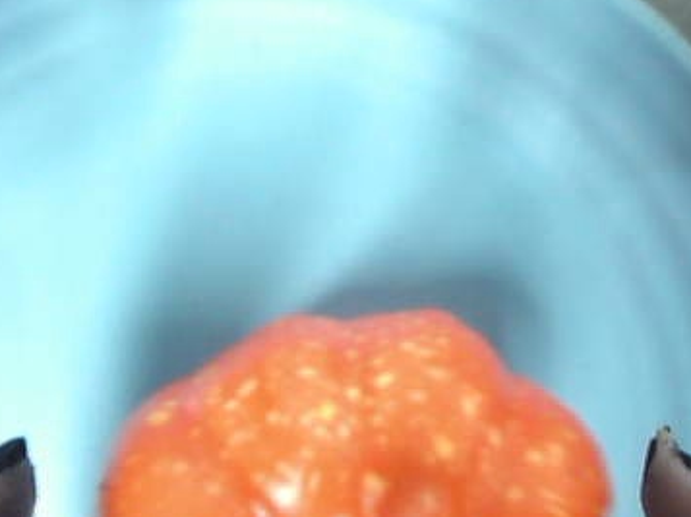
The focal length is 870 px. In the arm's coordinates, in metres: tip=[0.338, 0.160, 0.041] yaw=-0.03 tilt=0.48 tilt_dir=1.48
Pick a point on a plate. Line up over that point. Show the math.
Plate: pixel (153, 107)
Where the gripper would land: (342, 462)
Gap right in the image ≈ -0.035 m
Gap up in the image ≈ 0.063 m
Image right, in the arm's axes = (cos(yaw), sin(yaw)) = (cos(-0.03), sin(-0.03)) = (1.000, -0.030)
Image up, in the arm's axes = (-sin(yaw), cos(yaw)) = (0.030, 1.000)
Move = gap right · image right + gap up · image up = -0.035 · (1.000, -0.030) + 0.063 · (0.030, 1.000) = (-0.033, 0.064) m
Goal = tip + move = (0.338, 0.160) + (-0.033, 0.064) = (0.305, 0.224) m
Length of the move = √((-0.033)² + 0.064²) = 0.072 m
Lined up to begin with (within 0.02 m)? 0.072 ≥ 0.02, so no
